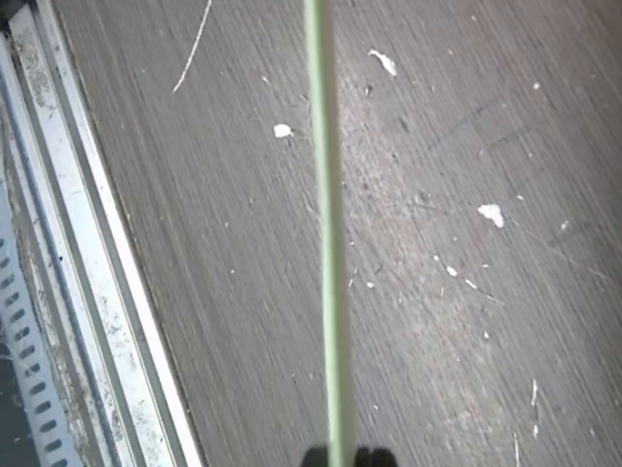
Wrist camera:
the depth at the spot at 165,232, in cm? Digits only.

34.9

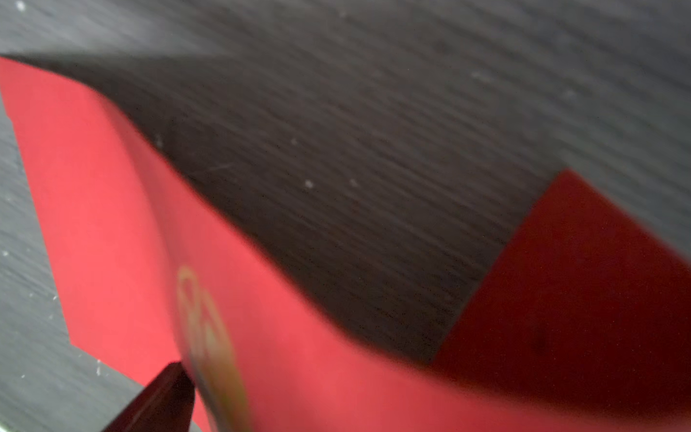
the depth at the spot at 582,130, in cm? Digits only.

6.6

